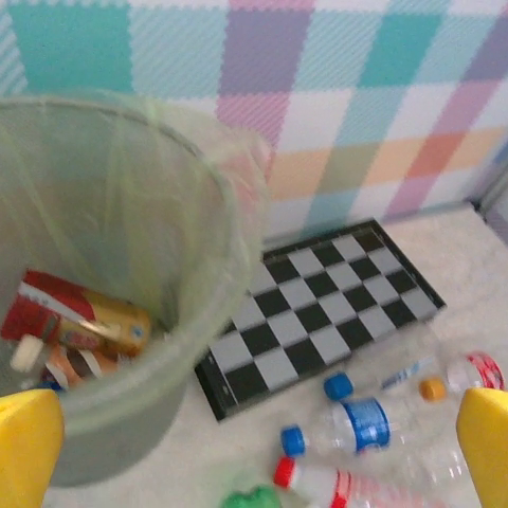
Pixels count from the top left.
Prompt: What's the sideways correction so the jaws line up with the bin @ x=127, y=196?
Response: Estimate: 0.119 m left.

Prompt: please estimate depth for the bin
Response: I'd estimate 0.384 m.

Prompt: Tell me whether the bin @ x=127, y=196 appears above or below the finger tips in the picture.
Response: The bin @ x=127, y=196 appears above the finger tips in the picture.

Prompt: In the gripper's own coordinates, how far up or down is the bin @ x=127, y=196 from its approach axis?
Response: The gripper should go 0.047 m down.

